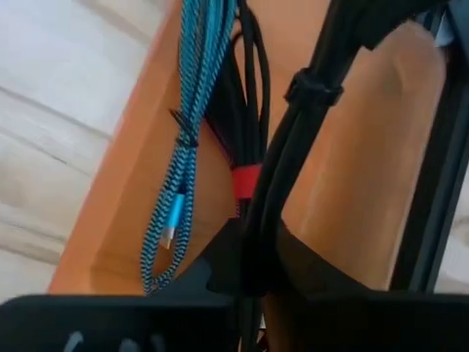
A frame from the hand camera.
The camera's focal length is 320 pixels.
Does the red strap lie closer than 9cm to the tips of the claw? yes
